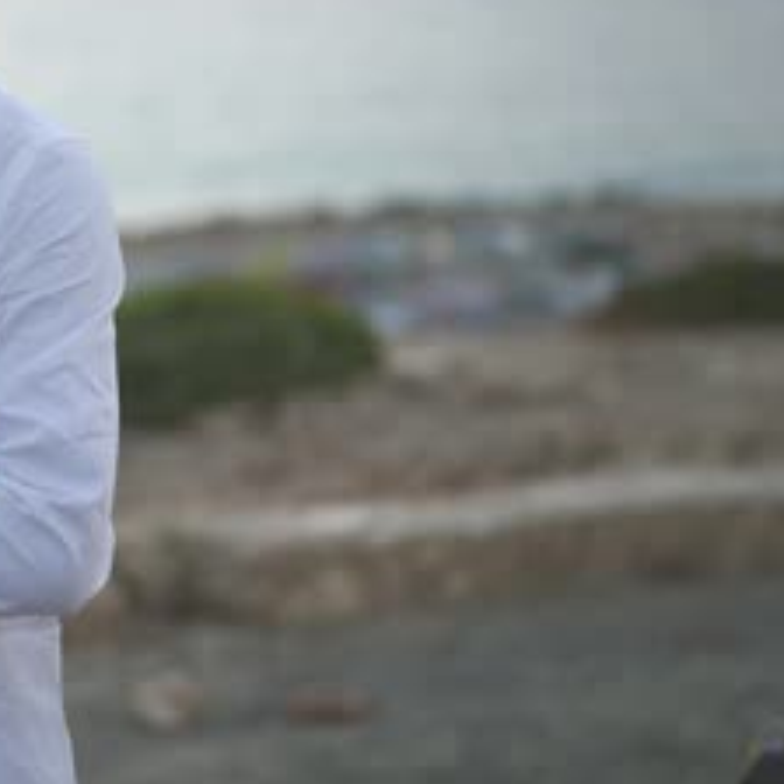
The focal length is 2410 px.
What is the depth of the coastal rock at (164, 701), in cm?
748.4
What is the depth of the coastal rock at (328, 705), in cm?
737.1
